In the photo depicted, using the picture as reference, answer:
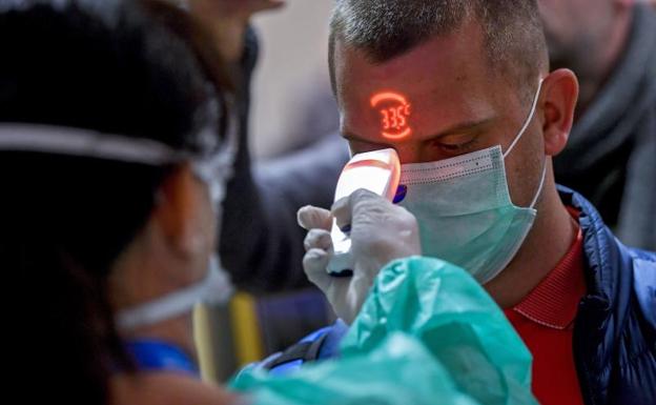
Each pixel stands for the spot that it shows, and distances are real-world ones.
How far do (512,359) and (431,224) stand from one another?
3.40 feet

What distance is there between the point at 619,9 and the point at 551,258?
3.29 m

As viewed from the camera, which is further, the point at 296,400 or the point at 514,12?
the point at 514,12

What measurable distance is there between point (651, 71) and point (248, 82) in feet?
4.61

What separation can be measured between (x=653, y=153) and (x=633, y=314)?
2683 mm

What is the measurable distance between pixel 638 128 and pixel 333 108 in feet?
6.75

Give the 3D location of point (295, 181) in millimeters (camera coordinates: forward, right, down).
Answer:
(7773, -109, -72)

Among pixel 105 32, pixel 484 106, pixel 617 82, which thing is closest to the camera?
pixel 105 32

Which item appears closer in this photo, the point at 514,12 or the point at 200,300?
the point at 200,300

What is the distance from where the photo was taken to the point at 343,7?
4684 millimetres

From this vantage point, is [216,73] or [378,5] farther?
[378,5]

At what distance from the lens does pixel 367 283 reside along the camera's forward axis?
138 inches

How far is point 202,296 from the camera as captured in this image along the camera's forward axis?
287 cm

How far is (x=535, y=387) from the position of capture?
427 centimetres

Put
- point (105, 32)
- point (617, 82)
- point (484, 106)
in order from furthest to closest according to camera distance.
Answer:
point (617, 82) > point (484, 106) > point (105, 32)

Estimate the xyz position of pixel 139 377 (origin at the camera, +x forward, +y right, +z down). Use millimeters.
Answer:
(2605, -216, 200)

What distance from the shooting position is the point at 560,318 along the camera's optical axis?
14.7ft

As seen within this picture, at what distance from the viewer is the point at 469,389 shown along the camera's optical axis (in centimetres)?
340

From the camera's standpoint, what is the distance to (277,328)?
9422mm

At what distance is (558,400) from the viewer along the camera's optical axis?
4238 millimetres

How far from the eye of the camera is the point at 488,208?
4.42 m

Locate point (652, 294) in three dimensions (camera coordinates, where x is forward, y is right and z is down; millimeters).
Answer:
(4441, 632, 178)

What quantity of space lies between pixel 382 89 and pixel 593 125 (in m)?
3.00
